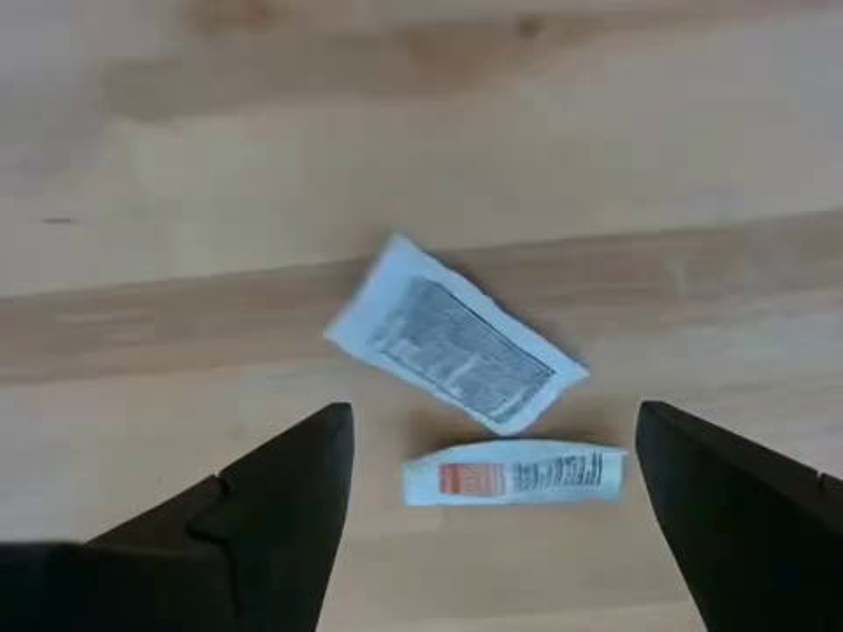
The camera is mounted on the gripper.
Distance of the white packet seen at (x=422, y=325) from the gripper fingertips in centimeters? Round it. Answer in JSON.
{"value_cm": 4}

